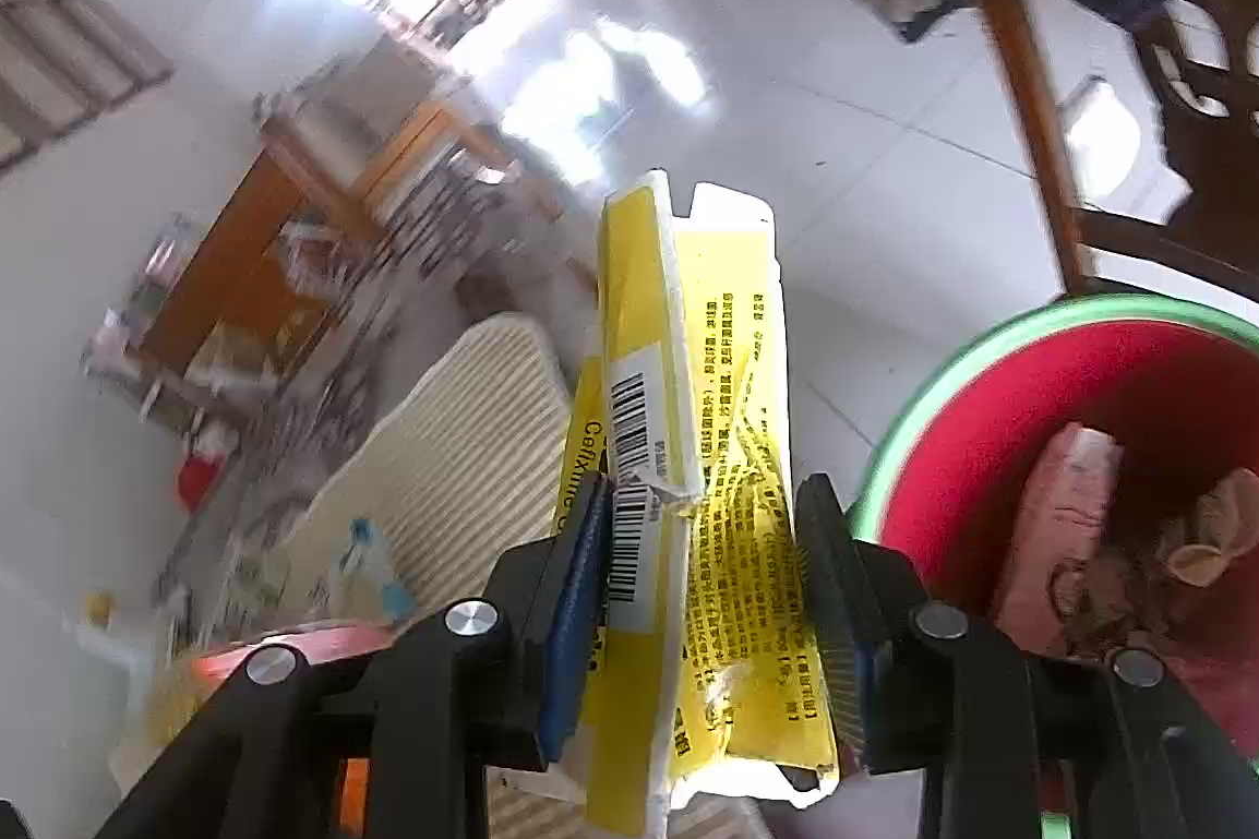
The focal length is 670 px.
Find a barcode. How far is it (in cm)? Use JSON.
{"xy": [627, 419], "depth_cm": 11.1}
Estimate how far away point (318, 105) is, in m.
2.981
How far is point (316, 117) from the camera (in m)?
2.962
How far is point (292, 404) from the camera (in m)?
0.676
